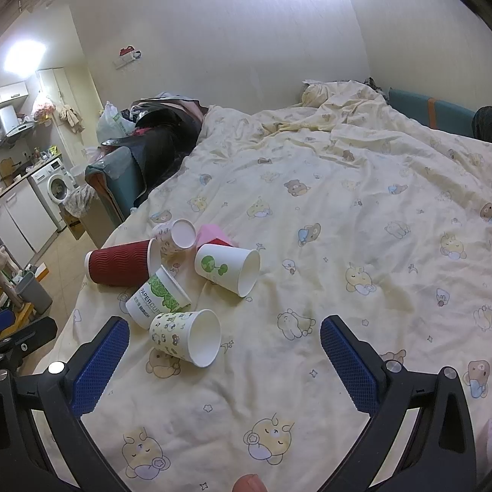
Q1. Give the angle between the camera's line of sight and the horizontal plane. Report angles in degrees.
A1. 39 deg.

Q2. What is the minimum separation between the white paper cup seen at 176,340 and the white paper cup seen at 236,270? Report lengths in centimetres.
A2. 4.4 centimeters.

